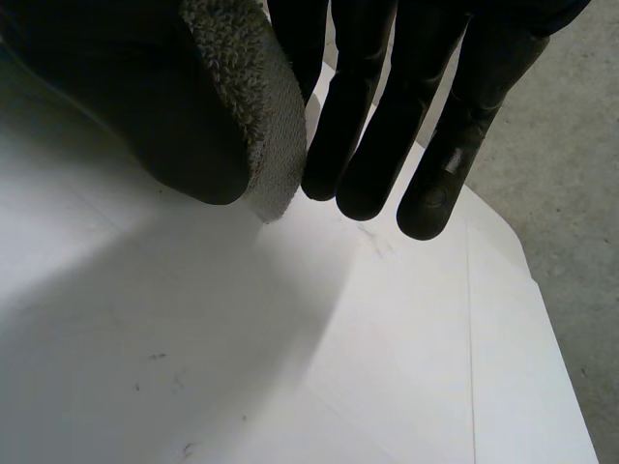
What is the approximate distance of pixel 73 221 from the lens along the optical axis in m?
0.16

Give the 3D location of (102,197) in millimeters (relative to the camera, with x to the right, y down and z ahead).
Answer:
(-94, -14, 175)

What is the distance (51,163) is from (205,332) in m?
0.10

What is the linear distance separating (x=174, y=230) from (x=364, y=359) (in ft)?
0.39

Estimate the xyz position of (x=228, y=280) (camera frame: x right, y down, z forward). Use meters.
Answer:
(-0.038, 0.025, 0.187)

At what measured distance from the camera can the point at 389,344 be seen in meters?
0.23

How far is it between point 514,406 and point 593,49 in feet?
1.66

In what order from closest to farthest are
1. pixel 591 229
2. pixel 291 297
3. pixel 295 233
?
pixel 291 297 → pixel 295 233 → pixel 591 229

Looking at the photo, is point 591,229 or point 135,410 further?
point 591,229

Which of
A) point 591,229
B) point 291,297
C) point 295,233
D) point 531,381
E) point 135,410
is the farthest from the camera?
point 591,229

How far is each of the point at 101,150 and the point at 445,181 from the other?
169 mm

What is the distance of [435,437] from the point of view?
0.20 m

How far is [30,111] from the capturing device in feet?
0.60

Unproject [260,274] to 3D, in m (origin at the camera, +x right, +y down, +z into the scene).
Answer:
(-0.024, 0.024, 0.203)

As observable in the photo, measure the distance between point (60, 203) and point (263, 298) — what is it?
0.10m

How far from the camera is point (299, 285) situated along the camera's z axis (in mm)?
215

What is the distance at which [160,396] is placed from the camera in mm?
133

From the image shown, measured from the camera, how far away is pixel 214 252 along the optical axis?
7.61 inches

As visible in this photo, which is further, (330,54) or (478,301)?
(330,54)

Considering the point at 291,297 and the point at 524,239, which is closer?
the point at 291,297

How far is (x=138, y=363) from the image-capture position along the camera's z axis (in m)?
0.14

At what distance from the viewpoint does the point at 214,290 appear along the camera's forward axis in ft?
0.58

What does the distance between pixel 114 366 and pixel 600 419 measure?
0.94 metres
